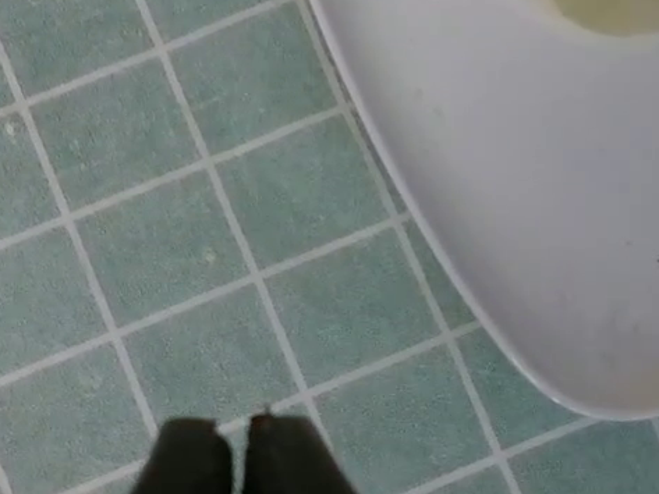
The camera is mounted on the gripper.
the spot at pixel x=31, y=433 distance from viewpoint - 37.7 centimeters
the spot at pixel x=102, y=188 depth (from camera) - 38.9 centimeters
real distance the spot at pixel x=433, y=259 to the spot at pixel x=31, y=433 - 13.5 centimeters
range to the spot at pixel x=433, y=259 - 39.9 centimeters
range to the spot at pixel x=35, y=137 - 38.9 centimeters
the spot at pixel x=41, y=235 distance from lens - 38.5 centimeters
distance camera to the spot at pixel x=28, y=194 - 38.6 centimeters
